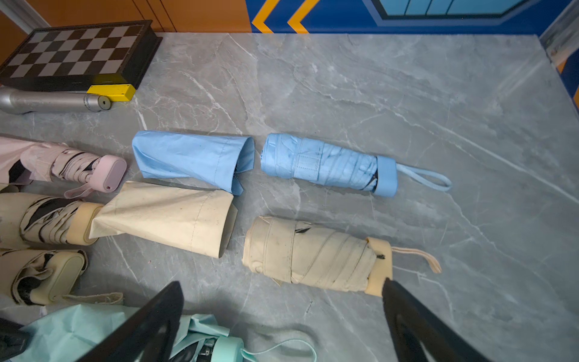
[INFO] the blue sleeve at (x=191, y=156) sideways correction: Left 13.1cm
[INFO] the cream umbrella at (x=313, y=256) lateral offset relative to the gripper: Right 2.9cm
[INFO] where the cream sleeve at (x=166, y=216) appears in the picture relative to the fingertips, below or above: Above
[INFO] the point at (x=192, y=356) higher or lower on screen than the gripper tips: Lower
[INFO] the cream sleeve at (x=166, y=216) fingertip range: 21.4cm
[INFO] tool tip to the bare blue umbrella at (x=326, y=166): 18.2cm
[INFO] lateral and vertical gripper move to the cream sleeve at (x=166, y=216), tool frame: Left 14.7cm and down 6.4cm
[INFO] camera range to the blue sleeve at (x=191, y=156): 28.2cm
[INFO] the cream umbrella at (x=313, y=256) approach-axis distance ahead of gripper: 9.0cm
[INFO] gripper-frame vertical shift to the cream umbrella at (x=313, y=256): Down 7.2cm
